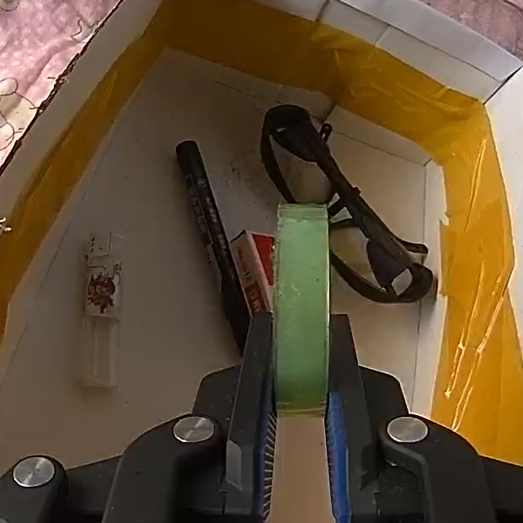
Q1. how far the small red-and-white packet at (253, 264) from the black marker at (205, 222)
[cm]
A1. roughly 4.3 cm

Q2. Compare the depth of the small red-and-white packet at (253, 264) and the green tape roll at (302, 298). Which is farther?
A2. the small red-and-white packet

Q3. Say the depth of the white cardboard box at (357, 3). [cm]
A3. roughly 28.6 cm

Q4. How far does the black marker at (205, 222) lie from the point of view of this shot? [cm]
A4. roughly 28.6 cm

